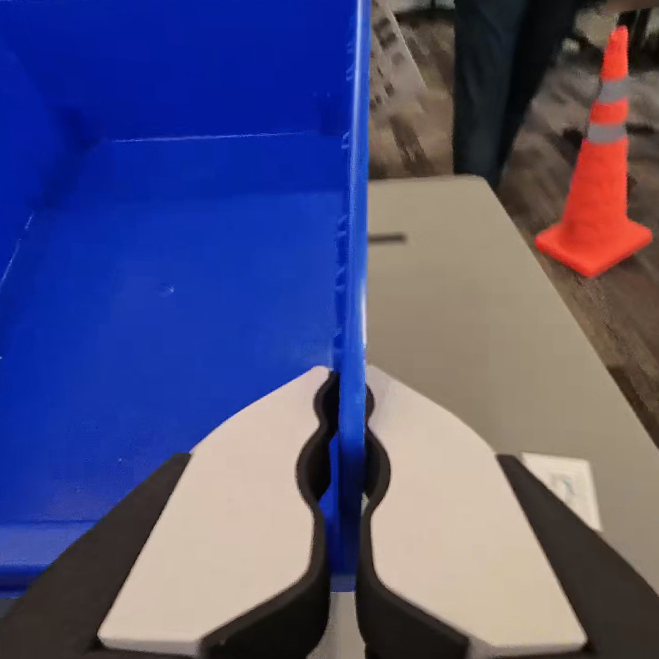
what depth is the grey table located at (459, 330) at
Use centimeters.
Roughly 46.4 centimeters.
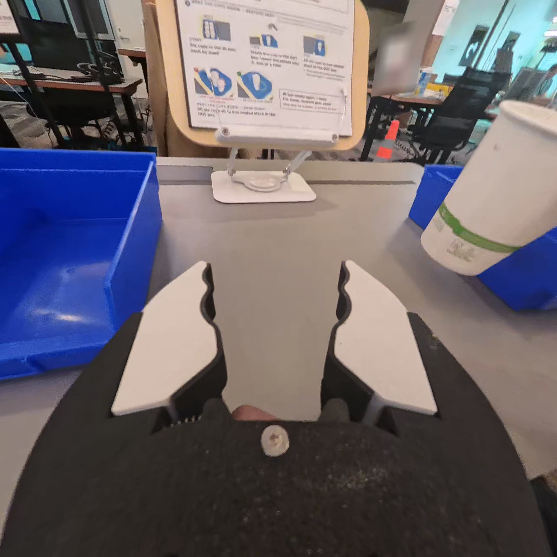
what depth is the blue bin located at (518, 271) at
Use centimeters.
Roughly 31.1 centimeters.
